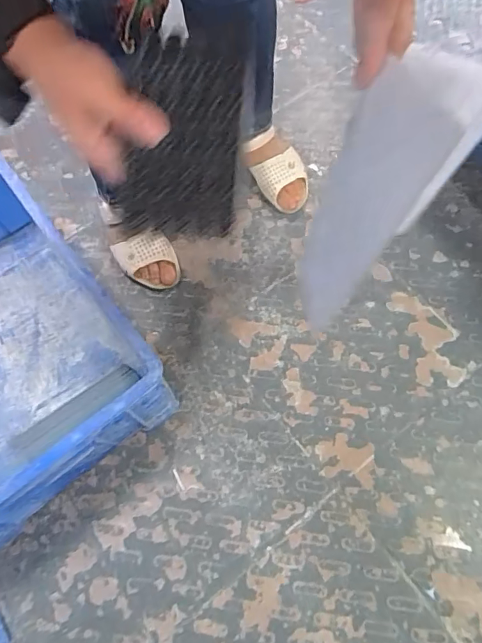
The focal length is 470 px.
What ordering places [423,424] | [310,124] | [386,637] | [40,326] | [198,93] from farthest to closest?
[310,124]
[40,326]
[423,424]
[386,637]
[198,93]

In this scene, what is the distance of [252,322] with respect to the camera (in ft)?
2.52

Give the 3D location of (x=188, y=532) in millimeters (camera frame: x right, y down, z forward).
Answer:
(-73, 293, 650)

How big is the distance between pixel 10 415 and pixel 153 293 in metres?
0.29

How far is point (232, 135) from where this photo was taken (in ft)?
1.12

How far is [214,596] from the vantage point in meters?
0.62

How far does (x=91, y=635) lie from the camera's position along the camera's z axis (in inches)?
23.94

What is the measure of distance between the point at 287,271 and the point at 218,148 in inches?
18.42

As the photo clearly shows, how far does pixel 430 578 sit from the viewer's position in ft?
2.01

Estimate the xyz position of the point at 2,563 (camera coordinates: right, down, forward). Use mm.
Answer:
(-329, 335, 652)

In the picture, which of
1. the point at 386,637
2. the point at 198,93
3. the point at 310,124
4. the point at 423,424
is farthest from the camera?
the point at 310,124

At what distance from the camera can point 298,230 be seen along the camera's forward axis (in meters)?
0.83

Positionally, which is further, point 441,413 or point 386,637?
point 441,413

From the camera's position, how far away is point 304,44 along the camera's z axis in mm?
1015

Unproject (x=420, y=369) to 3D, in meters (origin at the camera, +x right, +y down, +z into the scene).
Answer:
(0.278, 0.074, 0.719)

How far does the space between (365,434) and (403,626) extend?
0.785ft

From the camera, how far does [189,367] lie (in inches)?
29.10

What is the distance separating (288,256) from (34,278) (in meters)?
0.44

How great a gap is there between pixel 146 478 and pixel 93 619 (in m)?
0.18

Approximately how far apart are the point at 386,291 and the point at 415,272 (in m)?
0.06

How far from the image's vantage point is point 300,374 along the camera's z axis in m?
0.73

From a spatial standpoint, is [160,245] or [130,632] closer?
[130,632]

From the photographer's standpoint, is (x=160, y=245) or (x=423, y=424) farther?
(x=160, y=245)
